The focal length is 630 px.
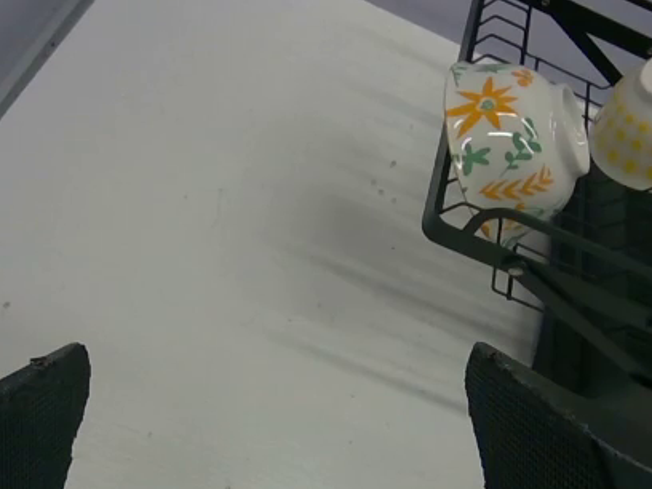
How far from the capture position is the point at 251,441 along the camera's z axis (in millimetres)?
411

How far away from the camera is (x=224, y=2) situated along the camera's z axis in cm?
61.7

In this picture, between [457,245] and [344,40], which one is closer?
[457,245]

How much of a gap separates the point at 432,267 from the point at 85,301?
277 millimetres

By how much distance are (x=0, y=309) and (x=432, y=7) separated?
20.46 inches

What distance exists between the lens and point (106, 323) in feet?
1.386

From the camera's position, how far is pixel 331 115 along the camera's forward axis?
583 millimetres

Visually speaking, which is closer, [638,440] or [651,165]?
[638,440]

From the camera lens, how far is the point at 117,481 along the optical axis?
1.226 ft

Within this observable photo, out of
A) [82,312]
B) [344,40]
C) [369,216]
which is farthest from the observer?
[344,40]

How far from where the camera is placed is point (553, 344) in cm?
47.6

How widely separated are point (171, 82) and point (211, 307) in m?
0.216

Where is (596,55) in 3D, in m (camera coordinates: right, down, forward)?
(0.221, -0.154, 0.526)

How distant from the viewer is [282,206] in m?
0.515

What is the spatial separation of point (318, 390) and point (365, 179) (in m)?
0.201

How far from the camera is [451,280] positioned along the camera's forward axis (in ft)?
1.737

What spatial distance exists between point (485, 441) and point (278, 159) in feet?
1.402

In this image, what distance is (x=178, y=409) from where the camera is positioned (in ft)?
1.336

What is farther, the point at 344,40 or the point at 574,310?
the point at 344,40

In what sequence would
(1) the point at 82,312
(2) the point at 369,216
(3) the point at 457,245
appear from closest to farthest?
(3) the point at 457,245 → (1) the point at 82,312 → (2) the point at 369,216

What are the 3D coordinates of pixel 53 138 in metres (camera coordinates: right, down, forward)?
(-0.213, -0.083, 0.484)

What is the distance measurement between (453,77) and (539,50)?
0.318m

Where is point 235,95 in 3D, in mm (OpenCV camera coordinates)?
(-81, -132, 561)
